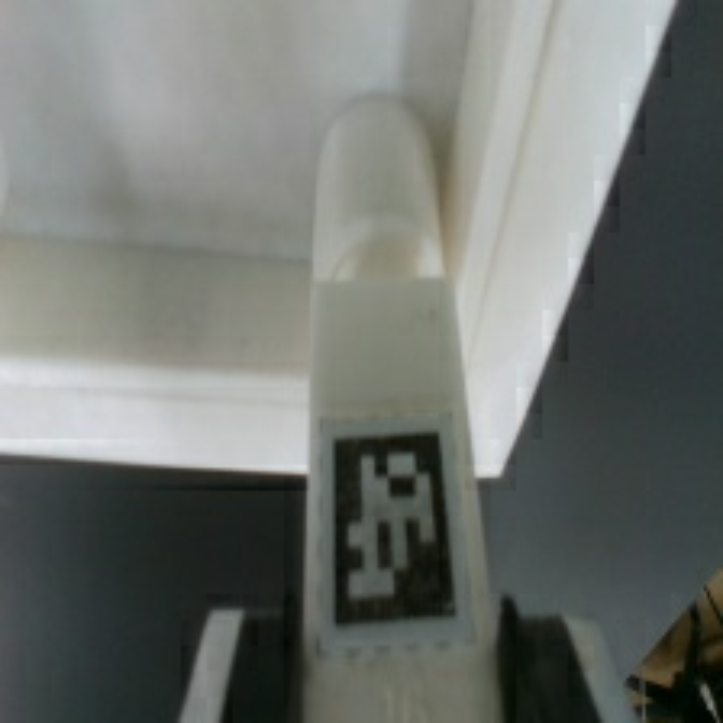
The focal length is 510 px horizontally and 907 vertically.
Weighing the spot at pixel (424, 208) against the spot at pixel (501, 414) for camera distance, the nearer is the spot at pixel (424, 208).
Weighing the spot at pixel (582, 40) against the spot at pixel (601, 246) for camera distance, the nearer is the spot at pixel (582, 40).
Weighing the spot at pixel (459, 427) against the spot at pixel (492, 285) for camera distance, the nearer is the spot at pixel (459, 427).
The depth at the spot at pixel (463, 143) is 12.5cm.
